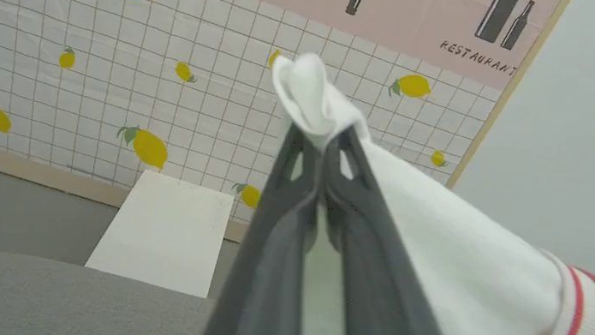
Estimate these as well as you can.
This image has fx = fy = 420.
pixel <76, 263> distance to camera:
90.2 cm
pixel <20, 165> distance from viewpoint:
97.7 cm
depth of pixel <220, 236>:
90.3 cm
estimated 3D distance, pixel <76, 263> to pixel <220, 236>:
30.2 cm
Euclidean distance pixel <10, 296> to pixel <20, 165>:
63.9 cm
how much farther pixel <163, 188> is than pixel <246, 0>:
20.7 cm
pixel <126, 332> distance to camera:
46.6 cm
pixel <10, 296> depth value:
45.7 cm
